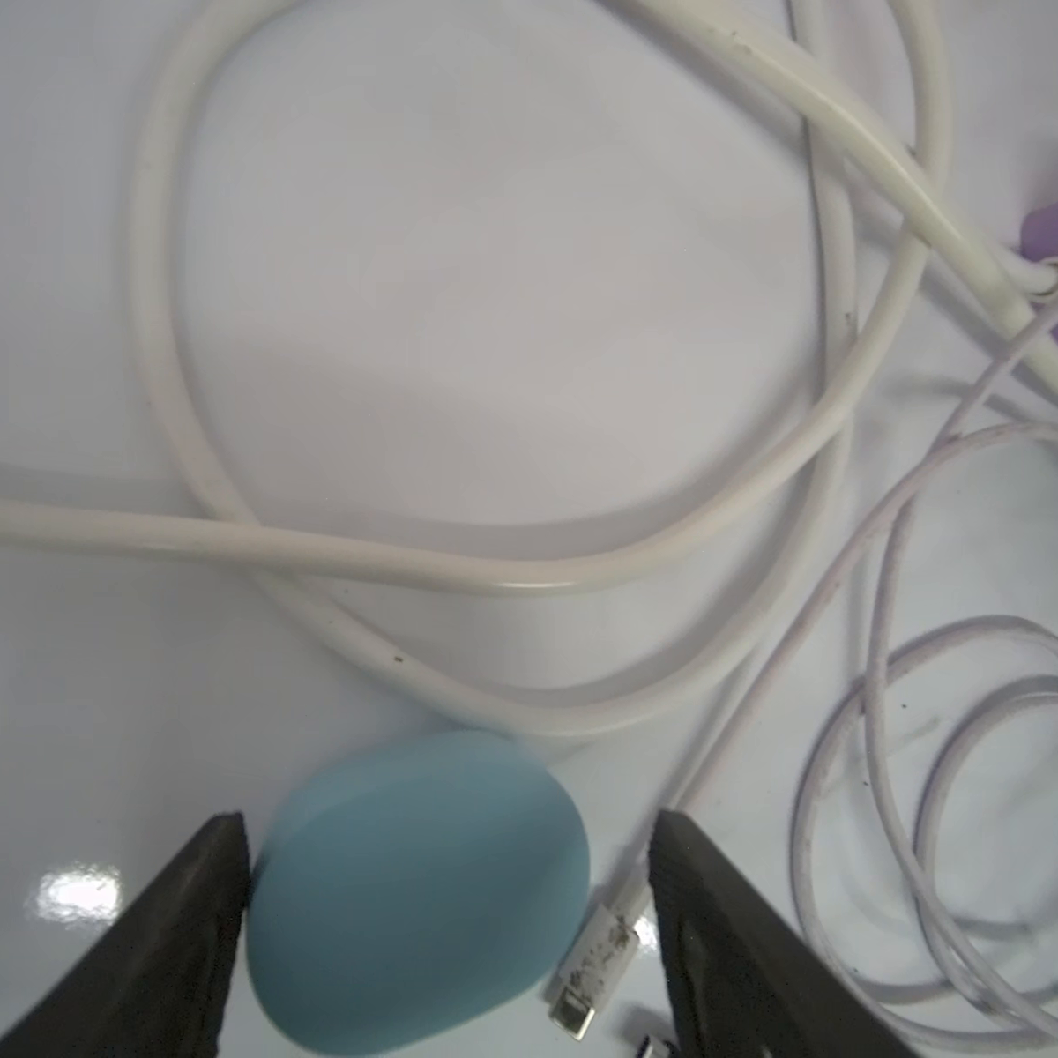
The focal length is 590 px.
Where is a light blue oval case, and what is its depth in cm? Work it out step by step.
Pixel: (421, 875)
Edges: (247, 954), (581, 823)
Size in pixels = √((581 - 247)² + (954 - 823)²) = 359 px
Real size ≈ 5.3 cm
Distance from the camera = focal length · real size / size in pixels = 590 · 5.3 / 359 = 8.7 cm
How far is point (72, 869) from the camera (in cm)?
10.3
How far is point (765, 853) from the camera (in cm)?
14.0
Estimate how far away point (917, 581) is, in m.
0.154
